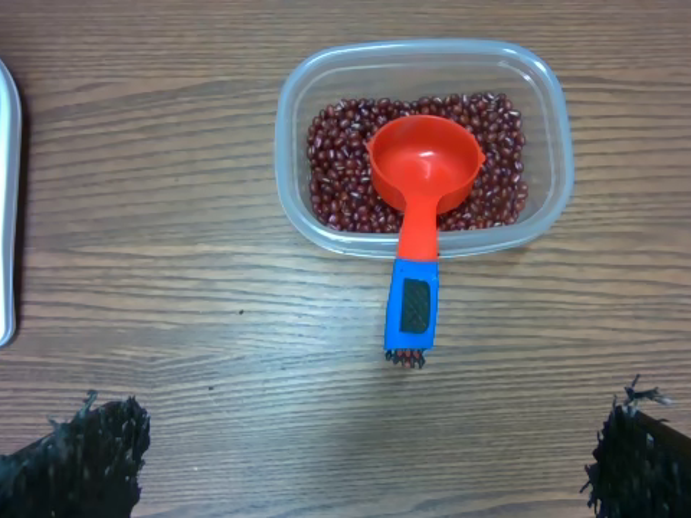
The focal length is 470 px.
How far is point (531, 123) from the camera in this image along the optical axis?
0.270 m

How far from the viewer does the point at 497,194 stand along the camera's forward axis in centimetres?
28.2

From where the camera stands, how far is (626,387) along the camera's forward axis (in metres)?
0.291

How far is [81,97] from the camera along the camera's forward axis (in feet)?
1.111

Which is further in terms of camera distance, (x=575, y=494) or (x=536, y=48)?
(x=536, y=48)

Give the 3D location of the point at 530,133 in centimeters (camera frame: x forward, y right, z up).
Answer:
(27.4, 11.2, 7.6)

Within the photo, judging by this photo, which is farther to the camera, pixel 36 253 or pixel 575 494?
pixel 36 253

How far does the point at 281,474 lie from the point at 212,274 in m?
0.134

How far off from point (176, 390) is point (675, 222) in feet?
1.159

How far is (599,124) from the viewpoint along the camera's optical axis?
0.321 meters

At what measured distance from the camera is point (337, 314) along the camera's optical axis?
30.7 cm

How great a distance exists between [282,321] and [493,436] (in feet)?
0.502

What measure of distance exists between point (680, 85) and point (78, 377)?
0.462 metres

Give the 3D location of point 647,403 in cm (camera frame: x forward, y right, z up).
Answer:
(28.9, 19.6, -9.4)

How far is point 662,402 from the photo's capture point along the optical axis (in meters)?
0.289

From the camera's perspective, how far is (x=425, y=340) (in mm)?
208

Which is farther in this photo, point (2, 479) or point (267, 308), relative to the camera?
point (267, 308)

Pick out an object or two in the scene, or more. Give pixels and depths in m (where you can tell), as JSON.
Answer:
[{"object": "clear plastic tub", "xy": [552, 158]}, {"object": "red scoop", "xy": [423, 173], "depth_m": 0.290}]
